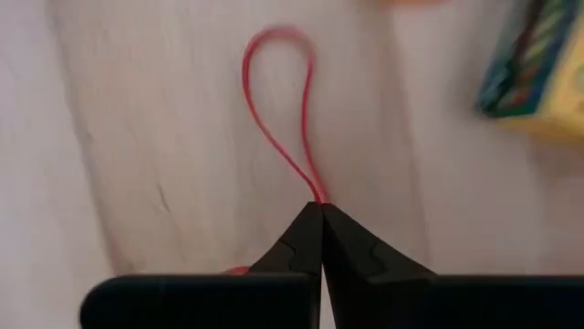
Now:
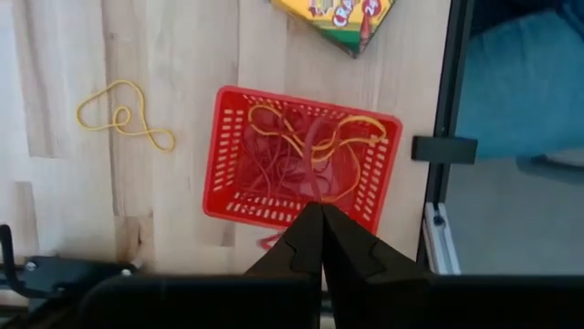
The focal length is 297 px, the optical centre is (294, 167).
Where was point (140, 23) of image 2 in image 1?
[193, 233]
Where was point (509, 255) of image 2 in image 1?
out of view
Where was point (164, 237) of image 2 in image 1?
out of view
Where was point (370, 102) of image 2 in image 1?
out of view
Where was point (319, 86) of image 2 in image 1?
out of view
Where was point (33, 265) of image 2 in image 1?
out of view
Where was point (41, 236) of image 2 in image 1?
out of view
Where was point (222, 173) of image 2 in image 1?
out of view
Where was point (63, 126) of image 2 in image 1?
out of view
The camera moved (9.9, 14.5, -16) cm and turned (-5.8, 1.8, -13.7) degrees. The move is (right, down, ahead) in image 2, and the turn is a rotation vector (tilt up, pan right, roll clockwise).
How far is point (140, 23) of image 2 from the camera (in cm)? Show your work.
Match in image 1: (193, 233)
Lens distortion: small
Corrected for the turn = (193, 233) rotated by (5.8, -1.8, 13.7) degrees = (175, 176)
Shift in y = 176 − 23 = 153 px
Pixels from centre = 176 − 167 = 9 px
Depth = (focal length × move down − pixels from centre × move ahead) / shift = (297 × 14.5 − 9 × (-16)) / 153 = (4306.5 − (-144)) / 153 = 4450.5 / 153 = 29.1 cm
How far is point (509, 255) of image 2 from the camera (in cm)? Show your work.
Match in image 1: out of view, so can't triangulate
Depth by eye ≈ 85.4 cm
